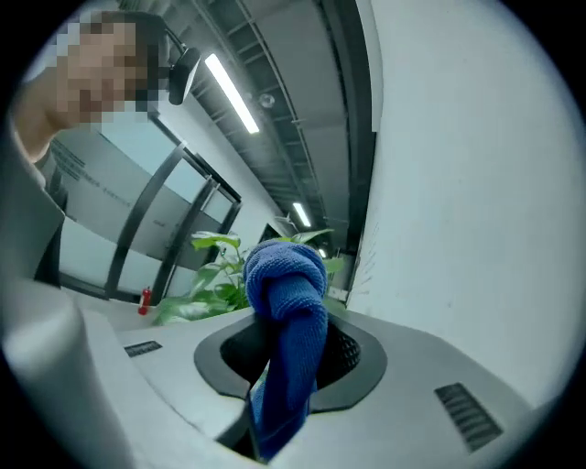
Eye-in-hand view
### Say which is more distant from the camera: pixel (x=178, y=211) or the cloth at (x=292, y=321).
pixel (x=178, y=211)

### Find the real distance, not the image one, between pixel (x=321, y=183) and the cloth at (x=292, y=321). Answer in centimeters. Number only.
257.7

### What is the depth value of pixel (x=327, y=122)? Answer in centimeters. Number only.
134.1

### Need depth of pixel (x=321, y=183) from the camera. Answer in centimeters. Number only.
240.0

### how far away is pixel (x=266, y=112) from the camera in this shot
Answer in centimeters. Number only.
160.9

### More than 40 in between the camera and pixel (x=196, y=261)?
Yes.

